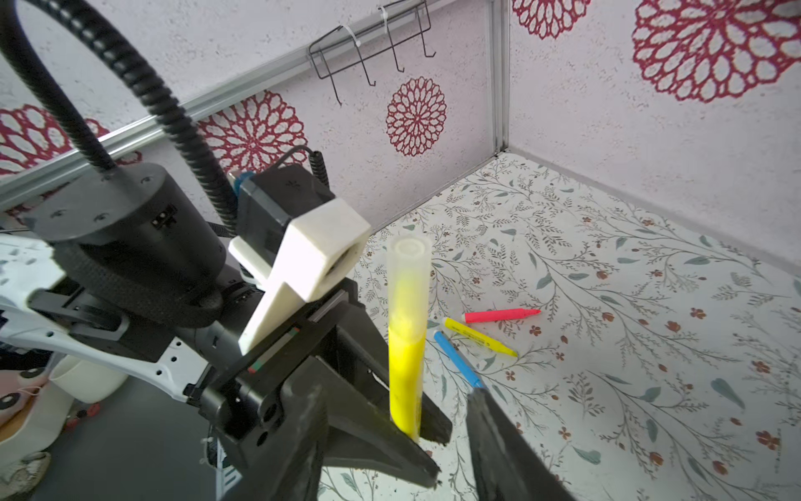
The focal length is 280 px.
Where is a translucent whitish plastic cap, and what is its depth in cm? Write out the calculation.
Pixel: (409, 268)
Endpoints: (404, 335), (410, 235)
Apparent size = √((410 − 404)² + (335 − 235)²) = 100 px
Real size ≈ 3.4 cm
Depth = focal length × real size ÷ apparent size = 280 × 3.4 ÷ 100 = 9.5 cm
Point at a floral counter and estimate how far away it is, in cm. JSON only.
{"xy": [628, 347], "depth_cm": 38.6}
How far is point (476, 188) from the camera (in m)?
0.706
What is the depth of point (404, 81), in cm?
62.4
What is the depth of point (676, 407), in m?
0.332
